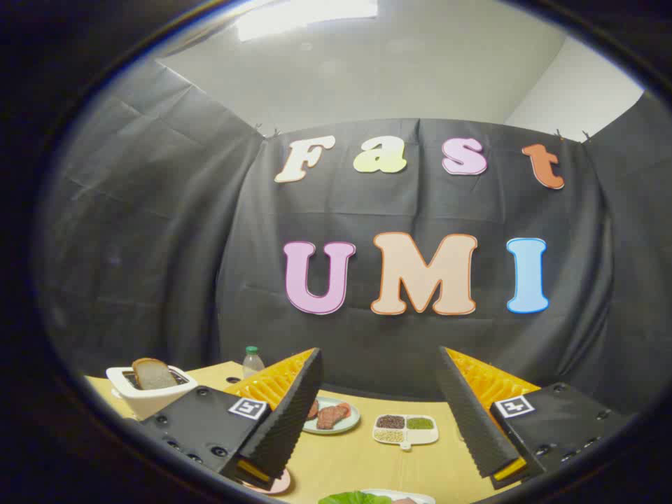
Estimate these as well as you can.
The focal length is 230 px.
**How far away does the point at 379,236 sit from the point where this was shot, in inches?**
31.4 inches

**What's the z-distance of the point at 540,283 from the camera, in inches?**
21.4 inches

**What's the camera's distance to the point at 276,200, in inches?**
40.8 inches

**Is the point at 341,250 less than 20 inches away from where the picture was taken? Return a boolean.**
false

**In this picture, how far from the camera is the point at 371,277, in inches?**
30.7 inches

